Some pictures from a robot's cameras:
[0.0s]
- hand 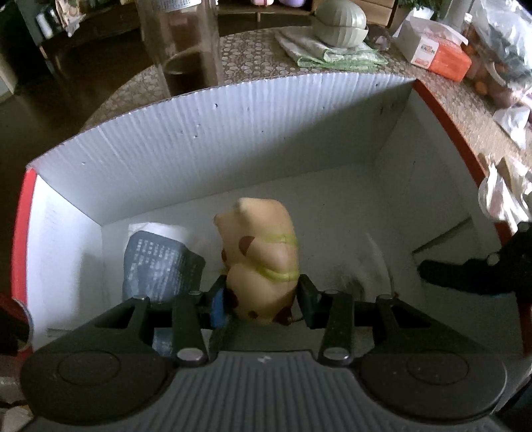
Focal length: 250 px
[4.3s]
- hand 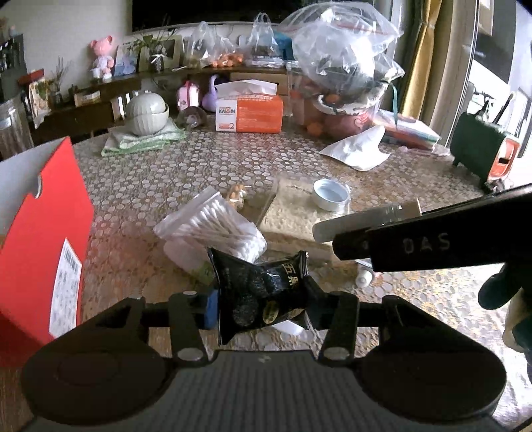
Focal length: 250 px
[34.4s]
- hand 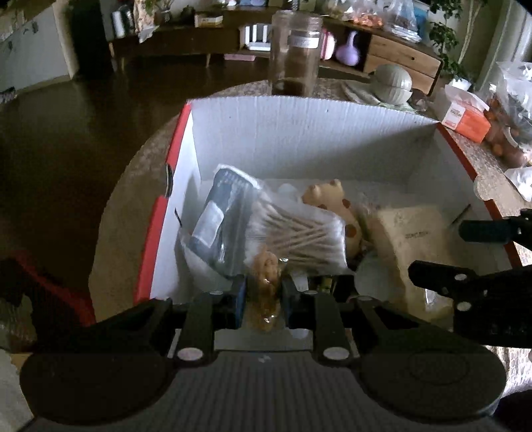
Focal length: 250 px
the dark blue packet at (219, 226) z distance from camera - 0.18 m
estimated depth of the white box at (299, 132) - 0.24 m
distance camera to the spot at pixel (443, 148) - 0.22 m
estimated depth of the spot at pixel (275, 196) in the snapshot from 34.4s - 0.20 m
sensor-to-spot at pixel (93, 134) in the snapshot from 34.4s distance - 1.20 m
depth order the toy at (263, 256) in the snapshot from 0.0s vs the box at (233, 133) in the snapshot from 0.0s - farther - The box
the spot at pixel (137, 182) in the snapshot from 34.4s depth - 0.28 m
